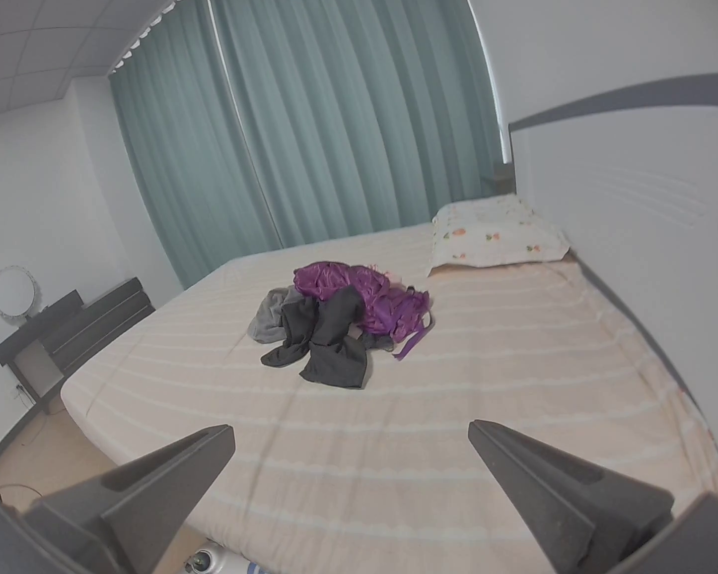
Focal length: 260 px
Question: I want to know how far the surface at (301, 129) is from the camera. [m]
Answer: around 1.58m

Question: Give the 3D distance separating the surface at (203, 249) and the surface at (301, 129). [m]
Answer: around 1.56m

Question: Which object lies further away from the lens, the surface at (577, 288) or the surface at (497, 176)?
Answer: the surface at (497, 176)

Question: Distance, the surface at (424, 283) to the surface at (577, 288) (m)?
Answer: around 0.41m

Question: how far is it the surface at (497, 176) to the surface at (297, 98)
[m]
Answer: around 1.35m

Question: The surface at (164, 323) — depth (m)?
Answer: around 1.02m

